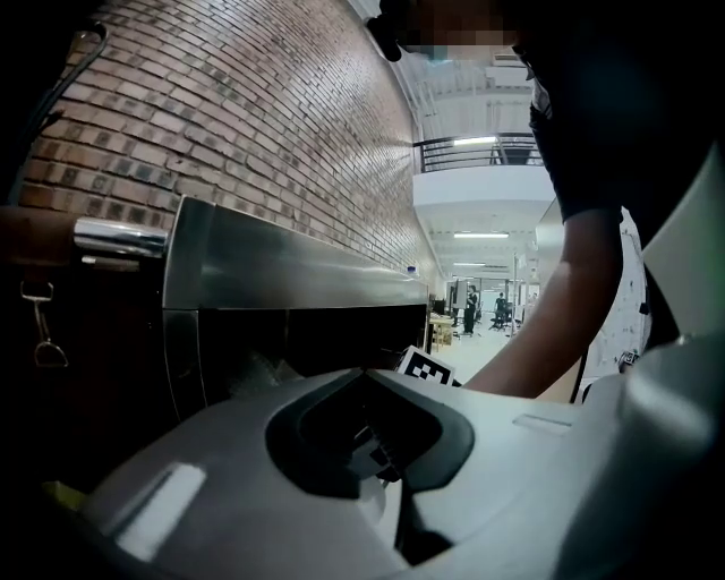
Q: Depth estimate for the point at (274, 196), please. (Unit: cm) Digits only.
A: 60.1
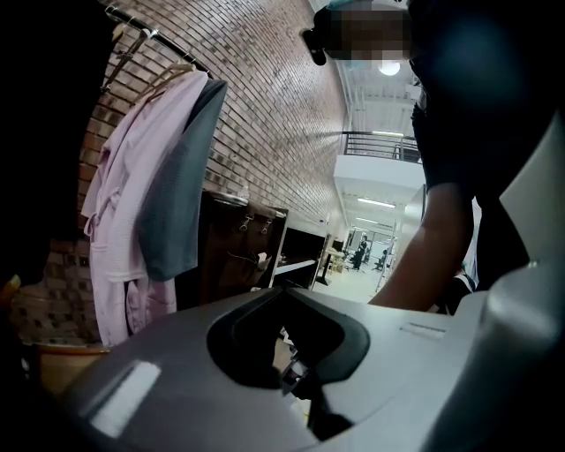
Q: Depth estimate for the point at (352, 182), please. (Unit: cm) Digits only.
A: 302.0
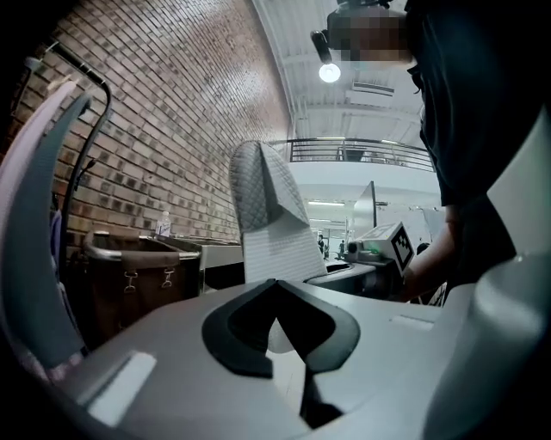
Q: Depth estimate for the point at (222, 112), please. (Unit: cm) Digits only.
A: 97.3
